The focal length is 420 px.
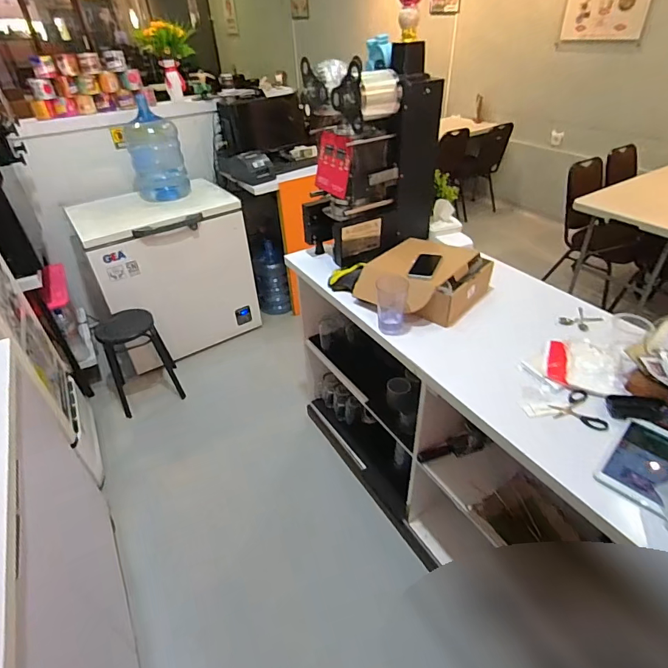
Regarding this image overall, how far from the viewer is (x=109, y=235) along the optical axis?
6.530 ft

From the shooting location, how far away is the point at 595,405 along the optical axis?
91.3cm

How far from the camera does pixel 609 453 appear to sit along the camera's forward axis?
80.6cm

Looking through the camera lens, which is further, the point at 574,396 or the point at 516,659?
the point at 516,659

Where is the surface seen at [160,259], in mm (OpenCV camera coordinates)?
(-891, -384, 2150)

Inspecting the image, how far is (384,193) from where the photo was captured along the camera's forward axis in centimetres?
134.0

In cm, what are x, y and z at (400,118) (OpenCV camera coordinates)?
(19.5, -63.0, 121.9)

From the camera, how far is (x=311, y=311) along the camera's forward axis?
1.709 meters

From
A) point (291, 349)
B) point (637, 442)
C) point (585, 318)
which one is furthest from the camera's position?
point (291, 349)

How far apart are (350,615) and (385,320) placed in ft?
3.993

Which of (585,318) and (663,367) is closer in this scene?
(663,367)

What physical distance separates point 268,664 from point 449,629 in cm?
63.8

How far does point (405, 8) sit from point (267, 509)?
182.8 centimetres

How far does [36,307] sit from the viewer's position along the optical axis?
5.904 ft

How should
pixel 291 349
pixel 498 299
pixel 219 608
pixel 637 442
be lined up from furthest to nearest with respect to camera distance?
pixel 291 349 > pixel 219 608 > pixel 498 299 > pixel 637 442

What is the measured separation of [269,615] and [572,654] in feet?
3.357

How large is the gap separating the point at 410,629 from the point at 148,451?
1422 mm

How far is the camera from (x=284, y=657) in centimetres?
147.9

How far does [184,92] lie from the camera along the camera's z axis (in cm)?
242.7

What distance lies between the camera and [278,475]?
1.861m

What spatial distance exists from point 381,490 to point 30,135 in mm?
2354

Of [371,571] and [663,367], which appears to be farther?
[371,571]

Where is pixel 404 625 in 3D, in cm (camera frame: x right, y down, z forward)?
(26.8, 110.2, 158.1)
